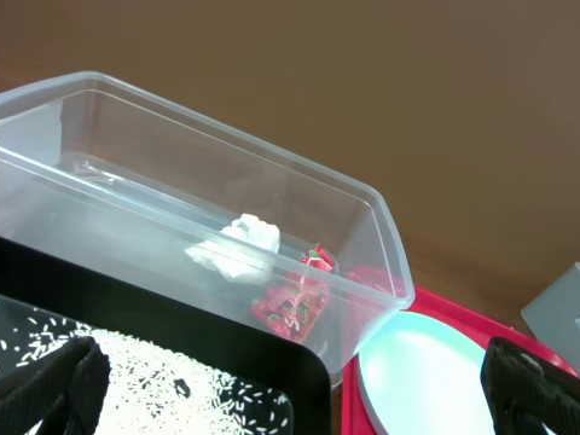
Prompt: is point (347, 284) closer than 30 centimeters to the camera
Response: yes

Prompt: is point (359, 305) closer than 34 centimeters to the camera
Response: yes

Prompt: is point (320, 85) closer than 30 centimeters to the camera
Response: no

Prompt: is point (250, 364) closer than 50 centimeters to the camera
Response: yes

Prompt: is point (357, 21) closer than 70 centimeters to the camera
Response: yes

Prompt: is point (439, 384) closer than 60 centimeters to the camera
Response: yes

